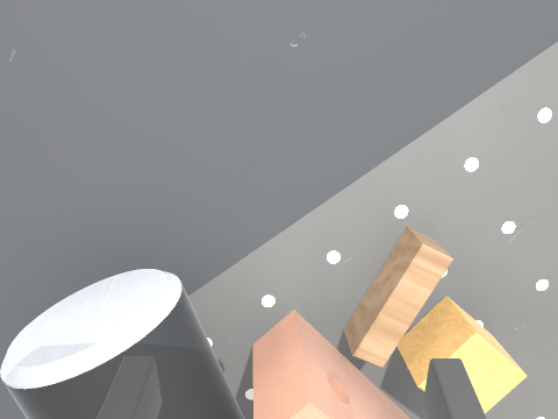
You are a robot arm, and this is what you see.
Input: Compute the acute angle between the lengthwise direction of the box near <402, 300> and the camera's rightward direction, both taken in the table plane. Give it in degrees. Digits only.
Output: 63
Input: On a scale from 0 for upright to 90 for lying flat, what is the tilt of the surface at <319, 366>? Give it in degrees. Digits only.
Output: 0
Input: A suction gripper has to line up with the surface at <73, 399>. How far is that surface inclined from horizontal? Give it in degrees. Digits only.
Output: 0
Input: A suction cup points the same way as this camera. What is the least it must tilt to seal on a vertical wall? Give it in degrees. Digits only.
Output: 72
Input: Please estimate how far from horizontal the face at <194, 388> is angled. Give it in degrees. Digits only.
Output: 60
